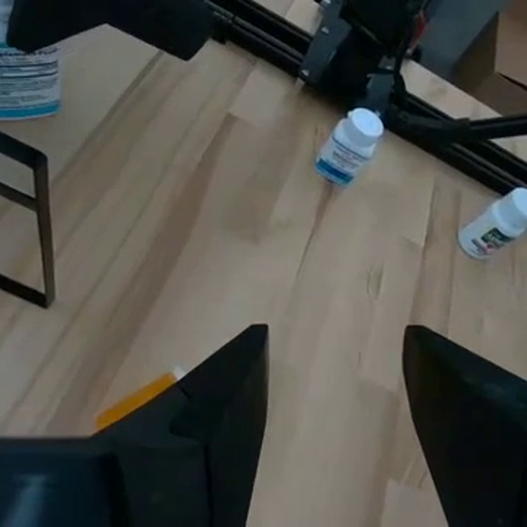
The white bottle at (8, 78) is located 10 in from the end effector's fingertips.
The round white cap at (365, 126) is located 17 in from the end effector's fingertips.
